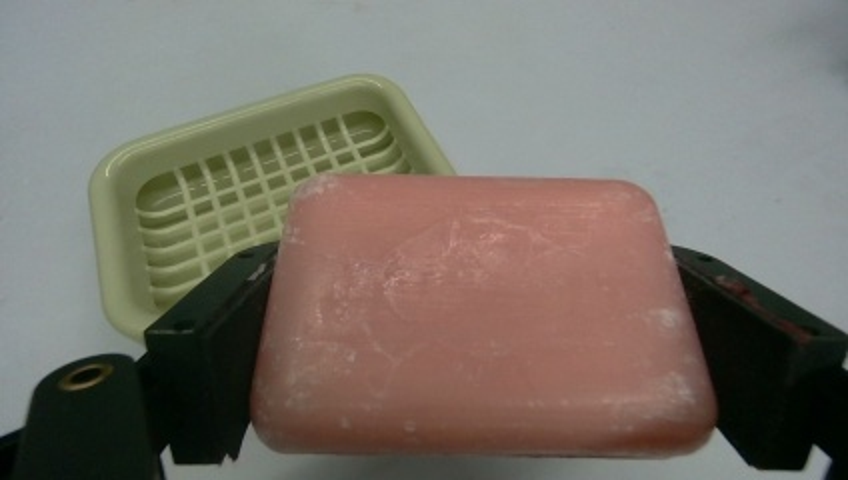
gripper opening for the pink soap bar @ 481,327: 1.8 inches.
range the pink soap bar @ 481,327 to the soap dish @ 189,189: 6.0 inches.
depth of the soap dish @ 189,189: 6.8 inches.
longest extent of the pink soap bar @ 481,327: 2.6 inches.
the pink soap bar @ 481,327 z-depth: 2.5 inches.
